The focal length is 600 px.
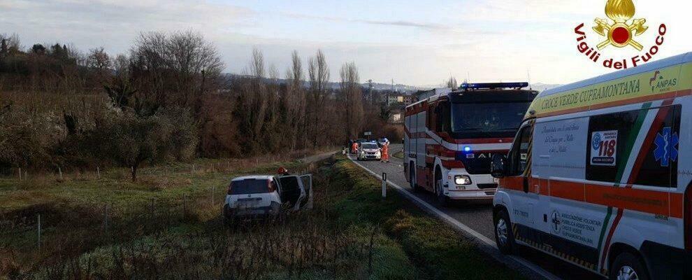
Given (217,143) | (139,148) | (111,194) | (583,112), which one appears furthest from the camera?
(217,143)

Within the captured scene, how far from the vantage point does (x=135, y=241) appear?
14000mm

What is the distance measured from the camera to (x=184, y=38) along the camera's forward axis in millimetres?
68500

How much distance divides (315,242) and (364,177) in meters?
18.6

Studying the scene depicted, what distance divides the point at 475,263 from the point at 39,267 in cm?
742

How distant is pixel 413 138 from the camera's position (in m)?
19.8

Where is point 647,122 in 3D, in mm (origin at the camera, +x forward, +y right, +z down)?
(5781, 2892, -164)

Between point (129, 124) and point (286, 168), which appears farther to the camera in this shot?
point (286, 168)

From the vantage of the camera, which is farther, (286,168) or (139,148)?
(286,168)

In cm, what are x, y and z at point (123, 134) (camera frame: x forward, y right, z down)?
(3969, -1465, -35)

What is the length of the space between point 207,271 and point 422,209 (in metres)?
8.24

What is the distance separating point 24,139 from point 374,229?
41.4 meters

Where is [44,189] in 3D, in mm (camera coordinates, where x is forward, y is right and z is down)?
(35750, -17882, 2922)

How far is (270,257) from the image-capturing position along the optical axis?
8867 mm

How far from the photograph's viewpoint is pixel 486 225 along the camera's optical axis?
500 inches

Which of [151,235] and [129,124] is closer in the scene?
[151,235]

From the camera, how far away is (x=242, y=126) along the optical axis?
7738 cm

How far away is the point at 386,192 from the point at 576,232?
12575 millimetres

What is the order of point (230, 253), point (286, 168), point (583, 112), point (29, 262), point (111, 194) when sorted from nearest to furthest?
1. point (583, 112)
2. point (230, 253)
3. point (29, 262)
4. point (111, 194)
5. point (286, 168)

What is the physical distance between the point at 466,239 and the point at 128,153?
108 feet

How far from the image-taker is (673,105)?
5418mm

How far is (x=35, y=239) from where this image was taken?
19703 mm

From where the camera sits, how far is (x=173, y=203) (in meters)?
29.4
